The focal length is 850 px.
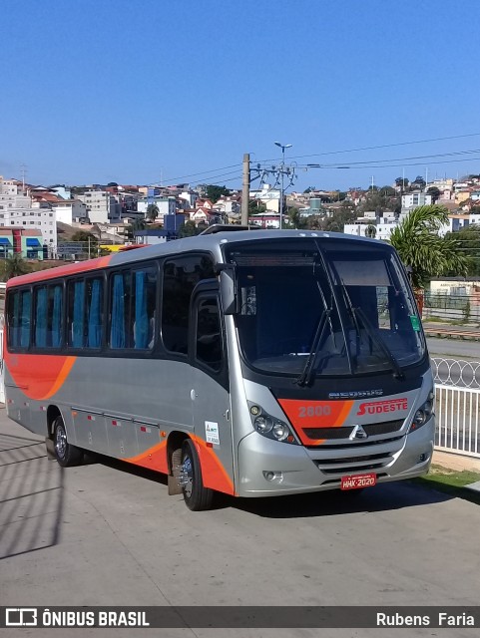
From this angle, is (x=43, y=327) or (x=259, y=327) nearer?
(x=259, y=327)

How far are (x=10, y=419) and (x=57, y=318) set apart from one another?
14.6ft

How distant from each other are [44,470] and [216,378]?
5525 millimetres

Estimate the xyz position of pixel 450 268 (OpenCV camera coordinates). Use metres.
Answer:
(4.52, -1.08, 18.30)

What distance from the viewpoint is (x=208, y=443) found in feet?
28.1

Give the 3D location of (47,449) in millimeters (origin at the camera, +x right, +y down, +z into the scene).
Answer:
(-3116, 2107, 13789)

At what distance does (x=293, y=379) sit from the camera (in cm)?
799

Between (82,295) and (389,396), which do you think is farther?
(82,295)

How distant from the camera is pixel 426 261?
59.9 ft

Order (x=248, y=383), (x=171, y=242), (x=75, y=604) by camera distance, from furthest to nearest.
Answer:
(x=171, y=242) > (x=248, y=383) > (x=75, y=604)

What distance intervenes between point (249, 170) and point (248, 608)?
2718cm

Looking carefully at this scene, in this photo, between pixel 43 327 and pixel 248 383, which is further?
pixel 43 327

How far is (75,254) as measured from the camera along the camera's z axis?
262 ft

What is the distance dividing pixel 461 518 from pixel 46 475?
627 centimetres

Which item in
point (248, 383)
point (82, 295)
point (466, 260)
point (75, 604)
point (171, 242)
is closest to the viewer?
point (75, 604)

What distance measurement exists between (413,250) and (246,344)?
10.9 meters

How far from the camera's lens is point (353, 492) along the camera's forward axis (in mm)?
9680

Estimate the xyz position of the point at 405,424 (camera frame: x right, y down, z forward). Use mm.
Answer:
(1655, 1052, 8516)

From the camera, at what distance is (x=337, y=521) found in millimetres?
8547

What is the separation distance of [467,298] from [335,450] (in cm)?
4295

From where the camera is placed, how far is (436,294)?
53156mm

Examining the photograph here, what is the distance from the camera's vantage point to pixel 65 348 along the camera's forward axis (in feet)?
42.9

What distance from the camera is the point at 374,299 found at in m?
8.84
